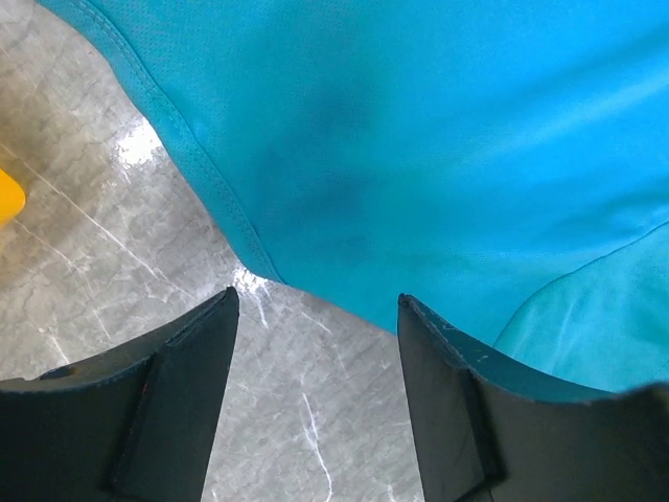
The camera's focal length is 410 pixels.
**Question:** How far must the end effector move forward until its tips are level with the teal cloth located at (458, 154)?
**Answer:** Something like 7.6 centimetres.

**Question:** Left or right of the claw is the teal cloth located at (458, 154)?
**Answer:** Right, as far as I can tell.

